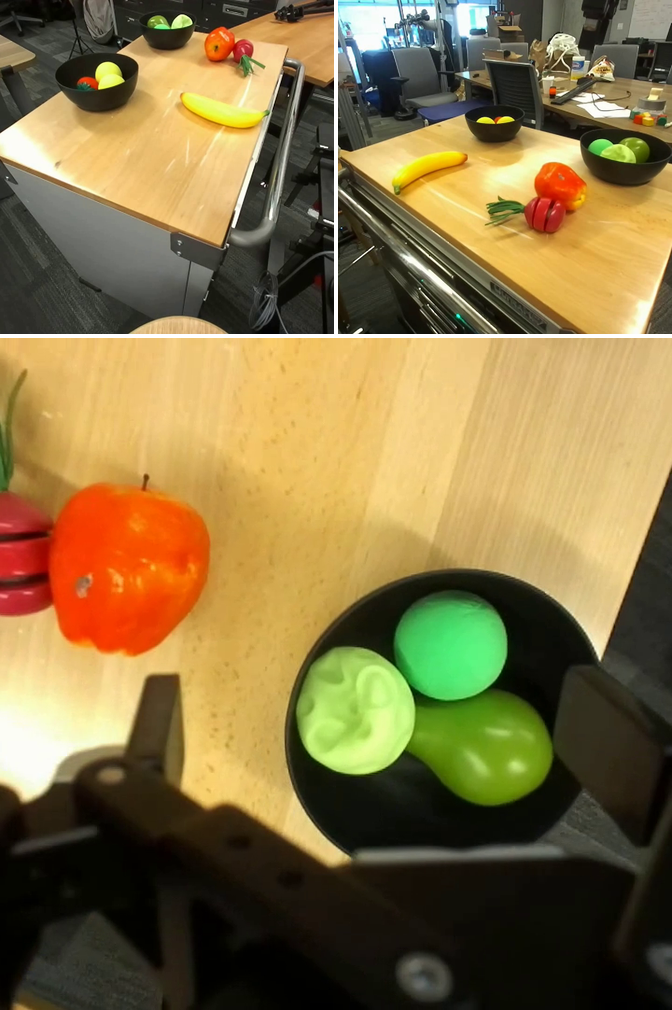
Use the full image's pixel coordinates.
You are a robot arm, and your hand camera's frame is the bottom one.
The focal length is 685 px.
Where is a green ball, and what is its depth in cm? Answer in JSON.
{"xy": [452, 644], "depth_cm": 33.5}
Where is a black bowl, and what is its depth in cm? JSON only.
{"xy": [425, 823], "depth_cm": 41.3}
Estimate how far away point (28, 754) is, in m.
0.415
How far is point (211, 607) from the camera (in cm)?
39.9
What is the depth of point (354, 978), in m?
0.066
